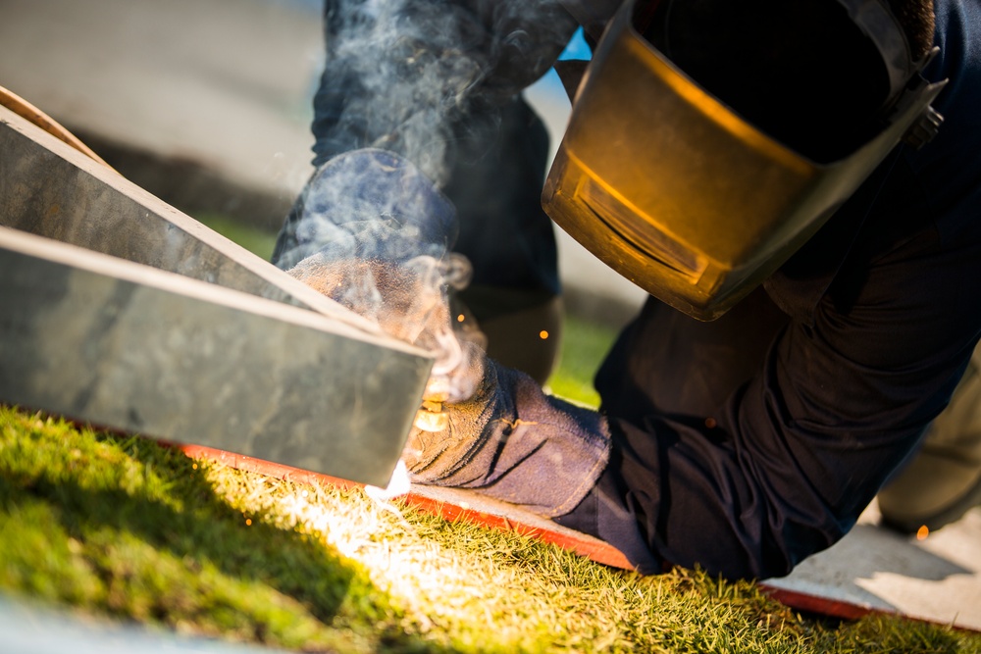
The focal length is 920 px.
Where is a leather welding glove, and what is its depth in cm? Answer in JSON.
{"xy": [514, 444], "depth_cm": 92.0}
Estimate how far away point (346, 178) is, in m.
0.995
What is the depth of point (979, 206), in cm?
84.2
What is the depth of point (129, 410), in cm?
62.8
